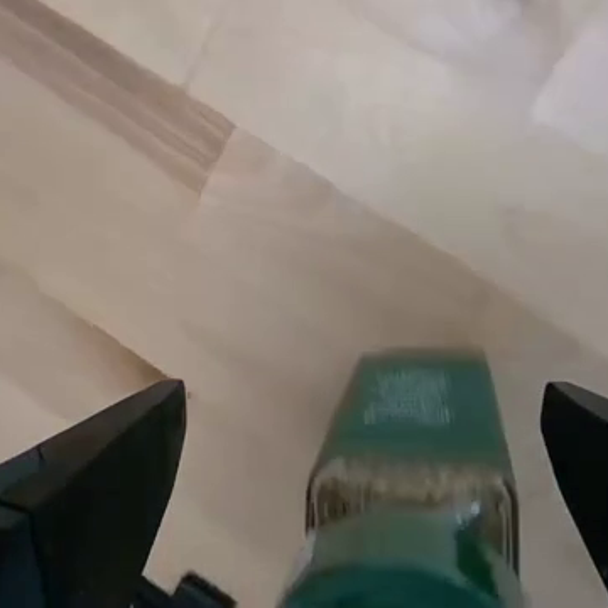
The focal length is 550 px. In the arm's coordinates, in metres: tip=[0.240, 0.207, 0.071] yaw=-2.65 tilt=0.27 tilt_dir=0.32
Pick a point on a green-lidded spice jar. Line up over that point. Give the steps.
Green-lidded spice jar: pixel (450, 483)
Going straight down, the gripper lands at: (408, 295)
Offset right in the image: about 0.018 m
Offset up in the image: about -0.014 m
Image right, in the arm's axes = (cos(yaw), sin(yaw)) = (cos(-2.65), sin(-2.65)) = (-0.882, -0.472)
Image up, in the arm's axes = (-sin(yaw), cos(yaw)) = (0.472, -0.882)
Move = offset right * image right + offset up * image up = 0.018 * (-0.882, -0.472) + (-0.014) * (0.472, -0.882) = (-0.022, 0.004) m
Goal = tip + move = (0.240, 0.207) + (-0.022, 0.004) = (0.218, 0.211) m
Length of the move = sqrt((-0.022)^2 + 0.004^2) = 0.022 m
Lined up to begin with (within 0.02 m)? 0.022 >= 0.02, so no
